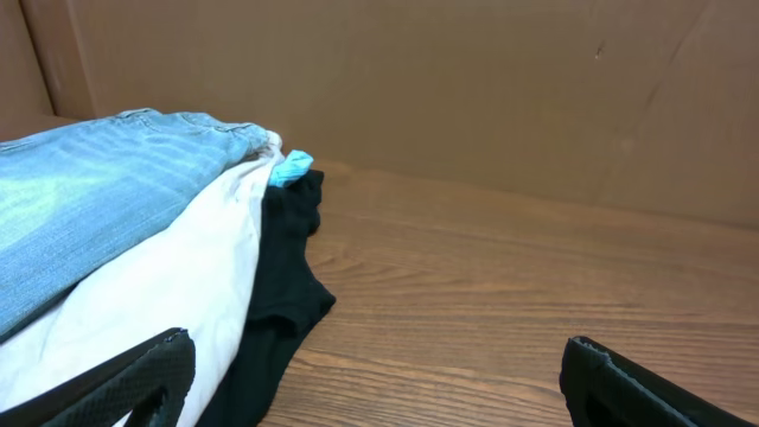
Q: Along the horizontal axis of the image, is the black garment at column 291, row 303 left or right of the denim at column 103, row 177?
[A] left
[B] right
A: B
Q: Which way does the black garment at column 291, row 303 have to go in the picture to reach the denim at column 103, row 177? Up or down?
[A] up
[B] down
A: A
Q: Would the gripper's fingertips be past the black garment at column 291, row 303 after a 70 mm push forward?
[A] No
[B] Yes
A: A
